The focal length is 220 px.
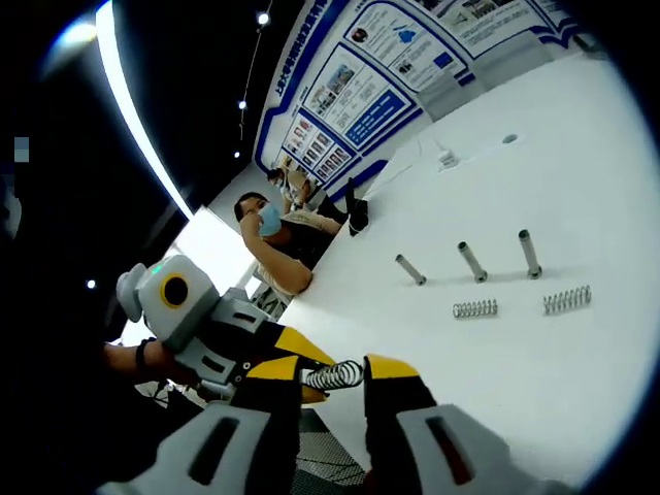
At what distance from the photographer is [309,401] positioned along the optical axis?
0.366ft

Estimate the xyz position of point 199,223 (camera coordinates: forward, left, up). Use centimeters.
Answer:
(394.0, 285.2, 68.0)

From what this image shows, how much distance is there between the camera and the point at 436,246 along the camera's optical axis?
322mm

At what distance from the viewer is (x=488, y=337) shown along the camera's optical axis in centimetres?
15.9

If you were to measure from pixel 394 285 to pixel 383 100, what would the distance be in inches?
92.44

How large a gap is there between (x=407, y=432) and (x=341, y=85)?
8.994 feet

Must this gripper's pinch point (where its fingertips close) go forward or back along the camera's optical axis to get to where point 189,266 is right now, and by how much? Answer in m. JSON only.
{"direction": "forward", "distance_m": 0.026}

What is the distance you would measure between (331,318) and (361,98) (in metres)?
2.473

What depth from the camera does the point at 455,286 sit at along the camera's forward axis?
242mm

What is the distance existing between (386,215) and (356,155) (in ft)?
8.538

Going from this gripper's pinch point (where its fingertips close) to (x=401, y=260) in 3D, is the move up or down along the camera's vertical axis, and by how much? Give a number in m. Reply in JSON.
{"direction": "up", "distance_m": 0.055}

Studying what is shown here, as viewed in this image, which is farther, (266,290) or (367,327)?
(266,290)

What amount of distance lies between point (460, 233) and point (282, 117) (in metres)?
3.492

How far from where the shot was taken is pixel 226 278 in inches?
160.00

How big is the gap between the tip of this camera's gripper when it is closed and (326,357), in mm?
13

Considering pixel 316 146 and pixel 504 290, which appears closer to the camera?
pixel 504 290

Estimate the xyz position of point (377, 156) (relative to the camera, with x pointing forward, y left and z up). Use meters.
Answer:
(2.647, -0.587, 1.324)

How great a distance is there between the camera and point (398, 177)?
0.724m

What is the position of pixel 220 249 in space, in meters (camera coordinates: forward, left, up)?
(4.077, 2.366, 0.130)

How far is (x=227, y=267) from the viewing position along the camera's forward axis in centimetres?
409.5

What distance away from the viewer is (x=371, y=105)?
2.005 m

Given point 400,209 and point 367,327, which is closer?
point 367,327

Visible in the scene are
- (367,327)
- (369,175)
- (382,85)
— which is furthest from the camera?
(369,175)

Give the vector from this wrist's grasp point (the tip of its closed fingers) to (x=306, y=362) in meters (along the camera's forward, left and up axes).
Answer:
(0.007, 0.022, -0.010)

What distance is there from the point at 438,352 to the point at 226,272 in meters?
4.533

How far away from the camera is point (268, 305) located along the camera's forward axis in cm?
220.2

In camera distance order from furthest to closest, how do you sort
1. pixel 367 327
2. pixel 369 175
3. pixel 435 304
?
1. pixel 369 175
2. pixel 367 327
3. pixel 435 304
